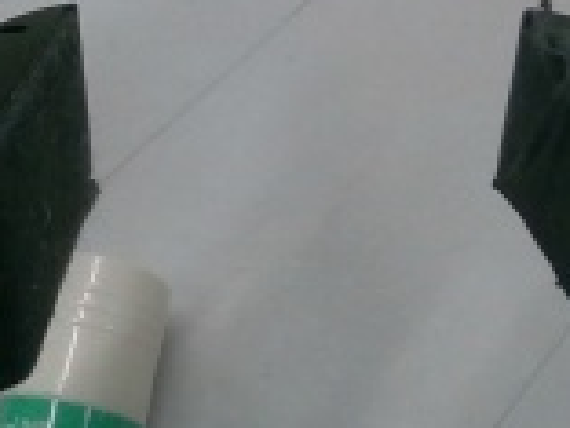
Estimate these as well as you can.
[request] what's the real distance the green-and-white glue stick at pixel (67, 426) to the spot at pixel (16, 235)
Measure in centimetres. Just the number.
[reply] 5
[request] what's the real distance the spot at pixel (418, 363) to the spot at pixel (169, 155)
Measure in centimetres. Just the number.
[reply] 7
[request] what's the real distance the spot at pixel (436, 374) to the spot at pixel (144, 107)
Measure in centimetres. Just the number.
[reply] 9
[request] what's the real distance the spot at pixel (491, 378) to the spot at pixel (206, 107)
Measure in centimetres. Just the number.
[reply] 8
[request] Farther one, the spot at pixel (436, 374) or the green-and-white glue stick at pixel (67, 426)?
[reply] spot at pixel (436, 374)
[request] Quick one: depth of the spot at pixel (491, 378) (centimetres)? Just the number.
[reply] 16
